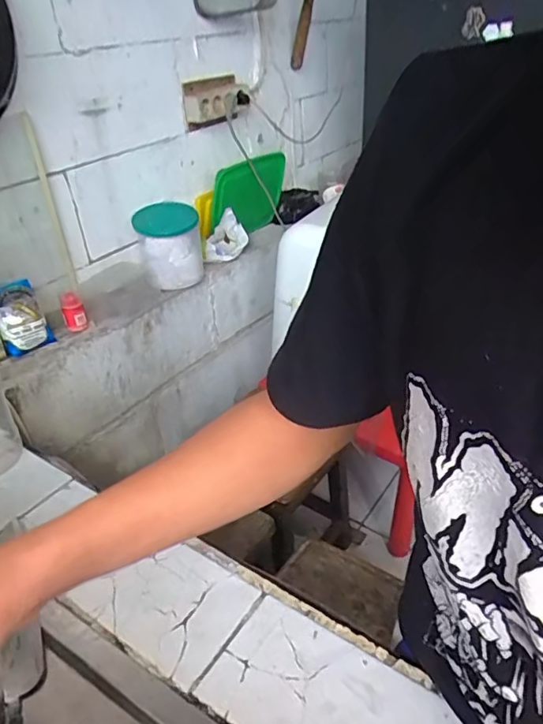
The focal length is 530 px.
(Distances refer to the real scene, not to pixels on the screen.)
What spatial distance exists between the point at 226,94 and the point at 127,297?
525 millimetres

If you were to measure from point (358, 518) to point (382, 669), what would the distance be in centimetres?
118.6

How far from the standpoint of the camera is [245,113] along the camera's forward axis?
4.496ft

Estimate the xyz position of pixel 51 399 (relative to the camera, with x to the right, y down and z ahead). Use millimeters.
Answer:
(-411, 70, 989)

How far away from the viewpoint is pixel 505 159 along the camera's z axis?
0.680 feet

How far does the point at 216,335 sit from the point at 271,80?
70.0 cm

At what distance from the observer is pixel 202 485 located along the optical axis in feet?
1.225

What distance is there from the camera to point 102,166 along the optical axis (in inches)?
42.95

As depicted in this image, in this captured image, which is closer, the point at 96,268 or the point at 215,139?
the point at 96,268

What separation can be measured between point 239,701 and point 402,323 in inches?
14.97

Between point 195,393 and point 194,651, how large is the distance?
90.1 centimetres

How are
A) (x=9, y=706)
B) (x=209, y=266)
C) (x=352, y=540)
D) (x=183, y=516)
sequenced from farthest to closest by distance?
(x=352, y=540) > (x=209, y=266) > (x=9, y=706) > (x=183, y=516)

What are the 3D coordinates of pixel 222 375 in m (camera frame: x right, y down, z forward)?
(-0.131, 0.037, 1.426)

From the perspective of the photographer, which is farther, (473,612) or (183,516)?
(183,516)

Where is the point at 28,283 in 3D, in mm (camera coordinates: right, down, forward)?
(-451, -146, 983)

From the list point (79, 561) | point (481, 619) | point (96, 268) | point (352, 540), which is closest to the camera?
point (481, 619)

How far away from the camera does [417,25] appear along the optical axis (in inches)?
48.41

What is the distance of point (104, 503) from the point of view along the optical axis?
34.1 cm

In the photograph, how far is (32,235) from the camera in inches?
40.26

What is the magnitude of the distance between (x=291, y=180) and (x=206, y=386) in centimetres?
68.9

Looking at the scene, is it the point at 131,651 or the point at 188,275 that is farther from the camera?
the point at 188,275

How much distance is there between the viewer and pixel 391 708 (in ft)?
1.482

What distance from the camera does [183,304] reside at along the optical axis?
1.212 m
